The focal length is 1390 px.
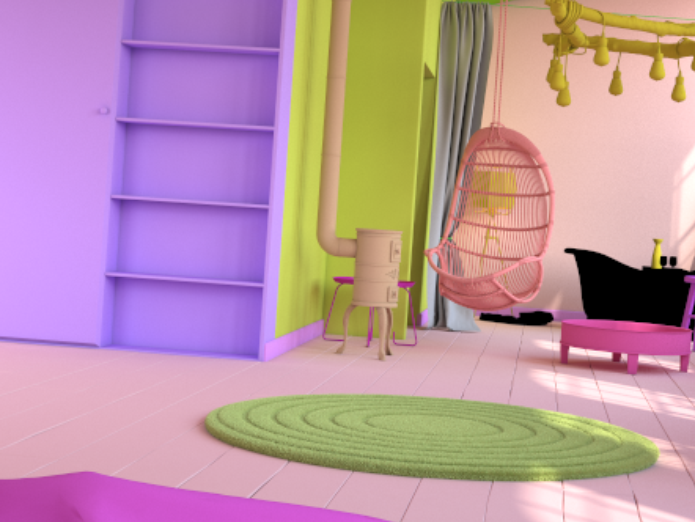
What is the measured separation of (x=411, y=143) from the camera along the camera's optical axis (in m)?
10.4

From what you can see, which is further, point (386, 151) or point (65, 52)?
point (386, 151)

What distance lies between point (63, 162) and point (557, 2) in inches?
124

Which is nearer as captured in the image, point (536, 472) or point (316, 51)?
point (536, 472)

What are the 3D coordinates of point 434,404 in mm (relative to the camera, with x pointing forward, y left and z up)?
(6535, -409, -671)

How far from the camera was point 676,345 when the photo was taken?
9.07 meters

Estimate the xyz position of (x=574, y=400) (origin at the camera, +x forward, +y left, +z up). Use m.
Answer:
(7.50, -1.22, -0.75)

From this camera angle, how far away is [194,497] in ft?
7.13

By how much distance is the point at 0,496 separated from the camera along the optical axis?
7.05ft

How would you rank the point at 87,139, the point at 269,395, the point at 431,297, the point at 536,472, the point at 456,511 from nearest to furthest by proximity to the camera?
the point at 456,511 → the point at 536,472 → the point at 269,395 → the point at 87,139 → the point at 431,297

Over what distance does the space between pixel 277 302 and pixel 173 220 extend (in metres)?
0.82

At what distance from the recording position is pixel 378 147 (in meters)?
10.5

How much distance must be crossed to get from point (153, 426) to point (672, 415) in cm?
279

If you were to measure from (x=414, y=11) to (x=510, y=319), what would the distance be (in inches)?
140

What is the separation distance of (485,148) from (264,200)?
7.04 feet

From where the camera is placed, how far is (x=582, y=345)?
9.14m

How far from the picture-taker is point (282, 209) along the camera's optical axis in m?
8.63

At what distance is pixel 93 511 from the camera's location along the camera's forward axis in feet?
6.92

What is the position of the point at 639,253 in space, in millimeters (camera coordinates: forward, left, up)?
(13408, -2826, 69)

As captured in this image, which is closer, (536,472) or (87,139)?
(536,472)

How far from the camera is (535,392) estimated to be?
7.73m

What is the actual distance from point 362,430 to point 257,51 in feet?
11.1

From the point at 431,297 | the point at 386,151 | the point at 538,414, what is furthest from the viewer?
the point at 431,297
